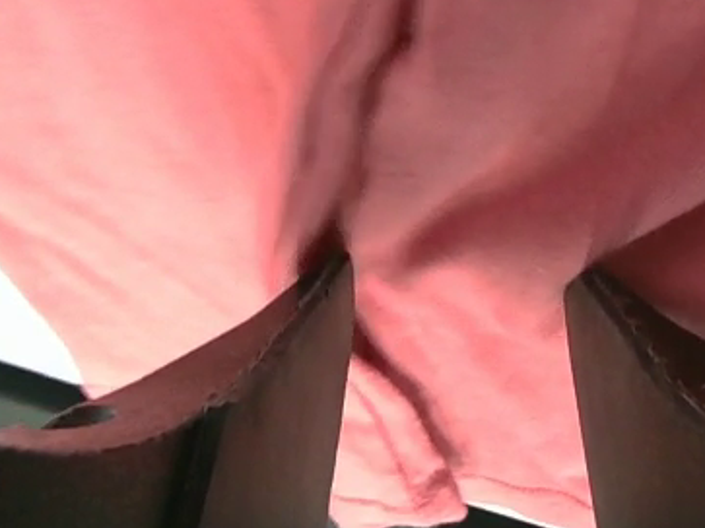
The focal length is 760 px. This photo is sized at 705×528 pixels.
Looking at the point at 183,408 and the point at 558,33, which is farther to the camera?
the point at 558,33

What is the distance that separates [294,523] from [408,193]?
0.235 feet

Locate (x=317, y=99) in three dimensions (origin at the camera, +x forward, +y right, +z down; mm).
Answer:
(155, -7, -32)

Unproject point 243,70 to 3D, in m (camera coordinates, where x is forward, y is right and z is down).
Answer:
(0.164, -0.023, -0.040)

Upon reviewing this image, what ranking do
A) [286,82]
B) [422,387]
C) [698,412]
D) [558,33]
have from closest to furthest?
[698,412] < [558,33] < [286,82] < [422,387]

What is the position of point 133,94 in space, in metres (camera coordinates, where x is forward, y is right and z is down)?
(0.181, -0.049, -0.038)

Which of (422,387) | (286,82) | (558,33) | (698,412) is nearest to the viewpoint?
(698,412)

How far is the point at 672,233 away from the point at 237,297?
12.2 cm

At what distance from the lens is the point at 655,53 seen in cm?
12.7

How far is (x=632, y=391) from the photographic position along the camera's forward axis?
11.3cm

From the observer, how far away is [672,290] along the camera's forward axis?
0.494 feet

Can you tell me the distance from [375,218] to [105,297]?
0.356ft

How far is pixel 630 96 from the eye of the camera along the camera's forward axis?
134 millimetres

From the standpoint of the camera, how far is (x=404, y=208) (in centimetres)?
16.9

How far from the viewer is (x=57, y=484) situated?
0.198 feet

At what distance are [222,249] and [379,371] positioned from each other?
0.053m

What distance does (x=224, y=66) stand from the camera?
16.6 cm

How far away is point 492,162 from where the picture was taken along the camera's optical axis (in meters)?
0.153

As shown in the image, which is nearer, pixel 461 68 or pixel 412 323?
pixel 461 68

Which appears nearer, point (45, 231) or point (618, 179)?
point (618, 179)

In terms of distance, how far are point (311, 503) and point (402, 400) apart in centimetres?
8.1

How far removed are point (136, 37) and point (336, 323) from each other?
7.5 cm

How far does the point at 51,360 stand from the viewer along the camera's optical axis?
0.283 meters
